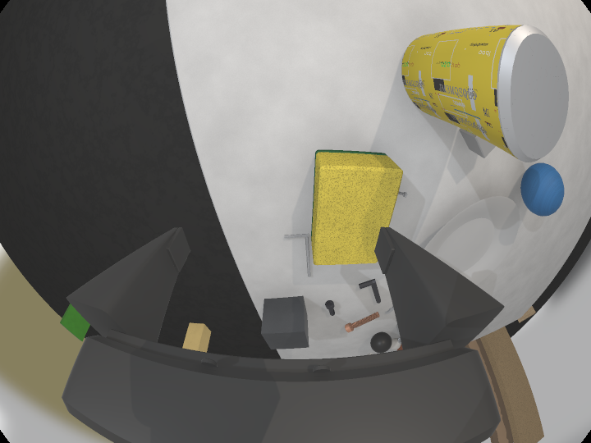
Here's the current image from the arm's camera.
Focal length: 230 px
[request] From where this photo was taken, how far away is the bolt @ (330,306) (centimeters)? Tell me briefly.
[reply] Maybe 29.6cm.
[request] The sponge @ (351,204): more than 30cm from the lens or not? Return a boolean.
[reply] False
[request] The spot at pixel (60,148) — depth (centimeters)? Tell me briefly.
[reply] That's 67.5cm.
